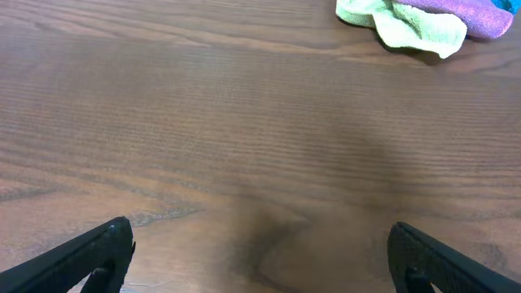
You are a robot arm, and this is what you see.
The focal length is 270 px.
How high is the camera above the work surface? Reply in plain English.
It's 19.1 cm up.

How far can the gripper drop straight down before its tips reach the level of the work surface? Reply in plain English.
The drop is 9.2 cm.

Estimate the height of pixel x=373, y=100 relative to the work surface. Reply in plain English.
Its height is 0.0 cm.

